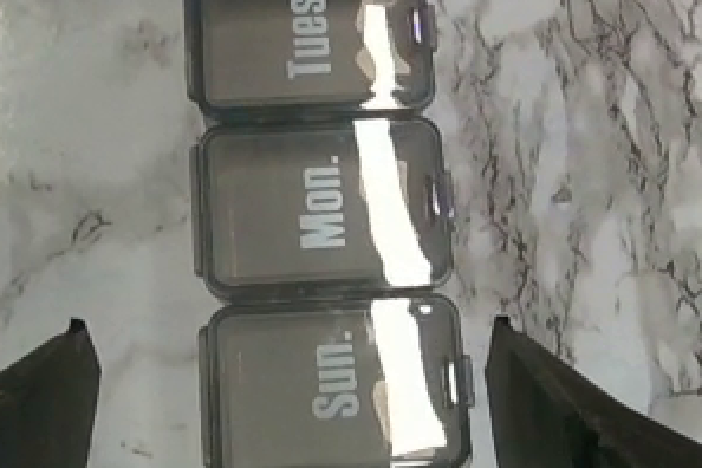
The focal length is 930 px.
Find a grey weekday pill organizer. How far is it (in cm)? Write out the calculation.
Location: (336, 395)
Edge pixels: (203, 403), (470, 386)
Span in the image = √((470 - 203)² + (403 - 386)²) = 268 px
Actual span ≈ 4.2 cm
Distance from the camera = focal length × actual span / span in the image = 930 × 4.2 / 268 = 14.6 cm
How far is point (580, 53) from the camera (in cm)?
30.6
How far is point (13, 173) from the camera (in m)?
0.287
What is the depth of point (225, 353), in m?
0.145
